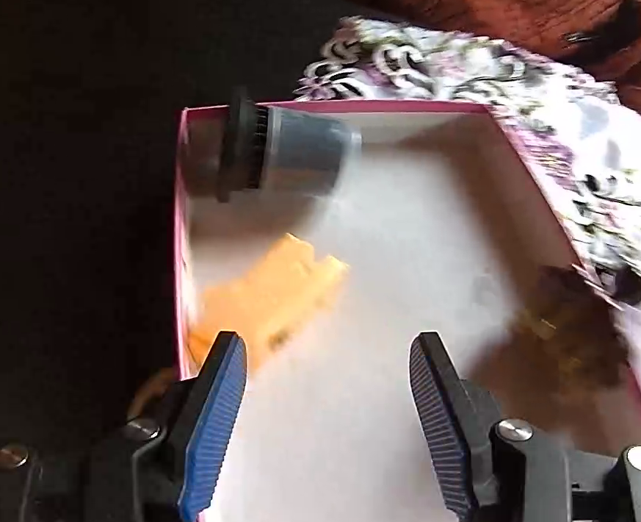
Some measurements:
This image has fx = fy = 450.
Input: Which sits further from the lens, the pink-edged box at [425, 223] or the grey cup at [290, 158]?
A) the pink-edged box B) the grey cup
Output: A
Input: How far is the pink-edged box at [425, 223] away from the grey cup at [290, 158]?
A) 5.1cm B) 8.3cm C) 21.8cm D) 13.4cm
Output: B
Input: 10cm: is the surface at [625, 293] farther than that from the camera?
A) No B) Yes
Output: B
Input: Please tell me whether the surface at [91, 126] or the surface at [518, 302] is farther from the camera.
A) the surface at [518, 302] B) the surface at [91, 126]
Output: B
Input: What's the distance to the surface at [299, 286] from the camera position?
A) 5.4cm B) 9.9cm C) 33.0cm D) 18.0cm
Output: D
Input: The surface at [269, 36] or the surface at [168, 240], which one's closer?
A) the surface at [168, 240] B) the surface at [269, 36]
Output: A
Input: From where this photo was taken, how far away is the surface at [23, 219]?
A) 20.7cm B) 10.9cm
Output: A
